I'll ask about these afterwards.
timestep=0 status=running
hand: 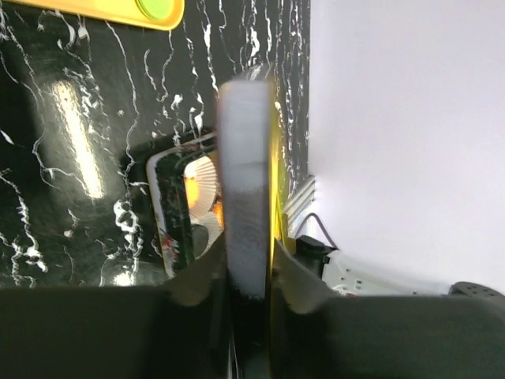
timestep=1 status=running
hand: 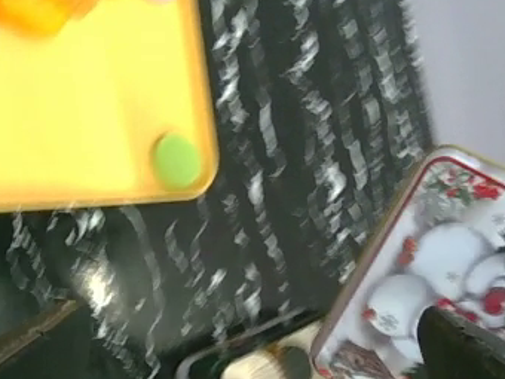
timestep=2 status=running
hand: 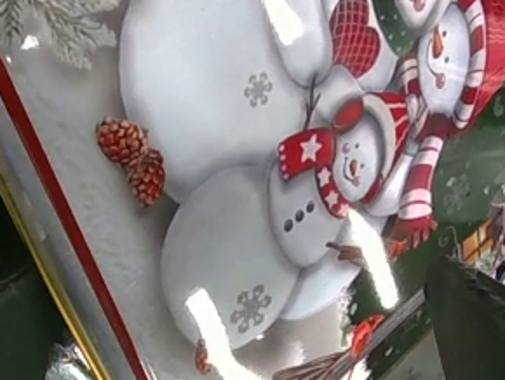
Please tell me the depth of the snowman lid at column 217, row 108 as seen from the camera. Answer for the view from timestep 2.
approx. 12.2 cm
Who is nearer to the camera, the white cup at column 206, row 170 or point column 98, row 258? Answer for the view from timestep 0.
point column 98, row 258
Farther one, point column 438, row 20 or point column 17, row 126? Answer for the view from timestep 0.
point column 438, row 20
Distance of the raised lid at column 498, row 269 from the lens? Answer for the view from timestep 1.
approx. 31.6 cm
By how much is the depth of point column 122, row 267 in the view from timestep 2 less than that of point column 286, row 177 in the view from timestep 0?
59.2 cm
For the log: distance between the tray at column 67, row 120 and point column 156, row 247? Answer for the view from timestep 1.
approx. 11.8 cm
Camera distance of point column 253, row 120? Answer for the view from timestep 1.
approx. 57.0 cm
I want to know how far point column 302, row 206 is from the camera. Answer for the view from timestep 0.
approx. 84.6 cm
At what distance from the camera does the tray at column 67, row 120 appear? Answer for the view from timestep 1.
approx. 42.8 cm
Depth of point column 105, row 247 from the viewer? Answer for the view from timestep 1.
approx. 43.4 cm
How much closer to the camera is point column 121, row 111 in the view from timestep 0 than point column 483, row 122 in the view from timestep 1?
52.2 cm
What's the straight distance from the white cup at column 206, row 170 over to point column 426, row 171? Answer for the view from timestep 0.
approx. 57.5 cm
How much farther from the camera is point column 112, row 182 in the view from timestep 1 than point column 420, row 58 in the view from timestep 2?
28.9 cm
